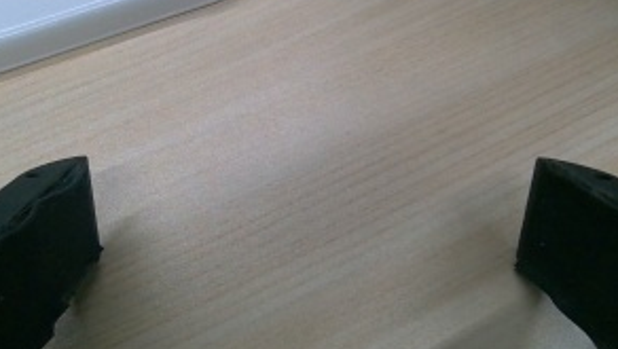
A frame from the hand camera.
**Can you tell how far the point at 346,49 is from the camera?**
Roughly 0.124 metres.

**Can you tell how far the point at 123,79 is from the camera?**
Roughly 0.115 metres.

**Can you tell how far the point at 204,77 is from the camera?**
Roughly 0.117 metres.

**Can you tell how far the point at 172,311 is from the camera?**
Roughly 0.094 metres.

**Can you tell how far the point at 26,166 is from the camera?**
Roughly 0.104 metres.

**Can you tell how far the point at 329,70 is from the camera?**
Roughly 0.121 metres.

